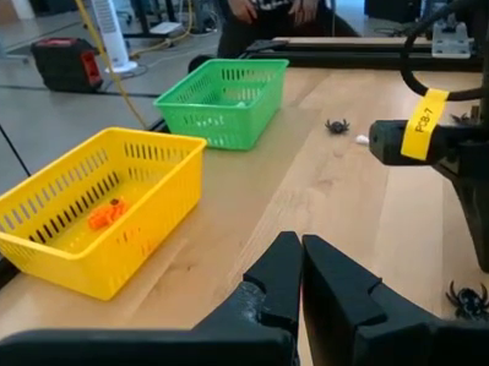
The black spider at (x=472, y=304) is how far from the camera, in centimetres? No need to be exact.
23

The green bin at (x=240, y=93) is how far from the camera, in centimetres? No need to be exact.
53

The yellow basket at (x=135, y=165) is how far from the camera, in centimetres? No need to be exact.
38

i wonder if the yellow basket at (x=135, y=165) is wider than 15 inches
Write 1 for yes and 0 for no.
0

